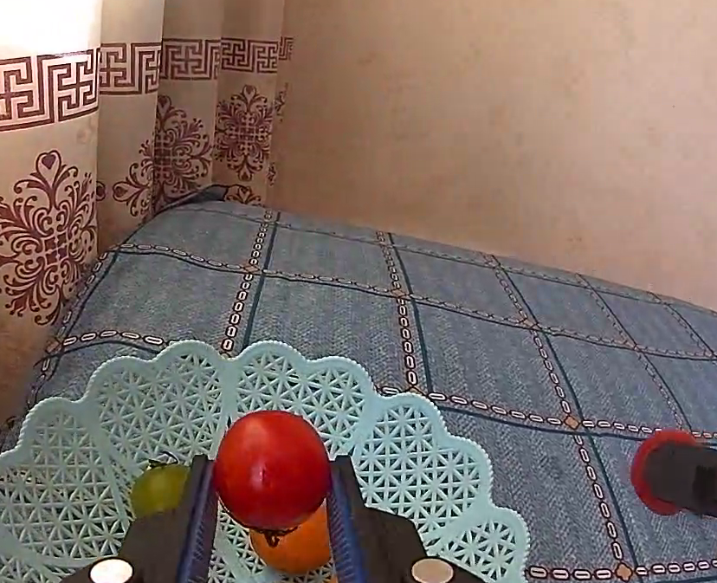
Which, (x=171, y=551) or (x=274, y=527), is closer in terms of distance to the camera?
(x=171, y=551)

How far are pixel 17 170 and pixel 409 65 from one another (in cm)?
94.7

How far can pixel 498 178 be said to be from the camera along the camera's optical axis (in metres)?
1.190

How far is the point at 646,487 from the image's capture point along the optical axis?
143mm

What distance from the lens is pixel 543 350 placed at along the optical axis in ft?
1.460

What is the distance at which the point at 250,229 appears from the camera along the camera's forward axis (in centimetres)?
53.0

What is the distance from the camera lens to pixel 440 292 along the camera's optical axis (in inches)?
19.41

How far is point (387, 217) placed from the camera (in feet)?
4.058

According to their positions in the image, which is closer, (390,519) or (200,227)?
(390,519)

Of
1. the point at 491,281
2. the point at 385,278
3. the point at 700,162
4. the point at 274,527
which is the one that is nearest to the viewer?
the point at 274,527

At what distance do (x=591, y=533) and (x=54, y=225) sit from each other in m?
0.419

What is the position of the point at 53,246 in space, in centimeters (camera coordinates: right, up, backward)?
(-22.2, 3.8, -34.7)

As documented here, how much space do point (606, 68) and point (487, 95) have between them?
1.012ft

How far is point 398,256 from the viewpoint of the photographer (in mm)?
547

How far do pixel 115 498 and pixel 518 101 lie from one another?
1145 millimetres

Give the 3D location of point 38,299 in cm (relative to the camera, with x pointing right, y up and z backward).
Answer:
(-23.9, -0.2, -35.1)

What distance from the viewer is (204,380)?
10.19 inches

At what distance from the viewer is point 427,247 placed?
0.604m

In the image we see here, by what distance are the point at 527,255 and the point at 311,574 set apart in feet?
3.793

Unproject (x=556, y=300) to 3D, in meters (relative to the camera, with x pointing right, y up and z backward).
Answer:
(0.214, -0.006, -0.549)

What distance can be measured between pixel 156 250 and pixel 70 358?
149 mm

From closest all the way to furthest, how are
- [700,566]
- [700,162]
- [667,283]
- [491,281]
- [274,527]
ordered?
[274,527]
[700,566]
[491,281]
[700,162]
[667,283]
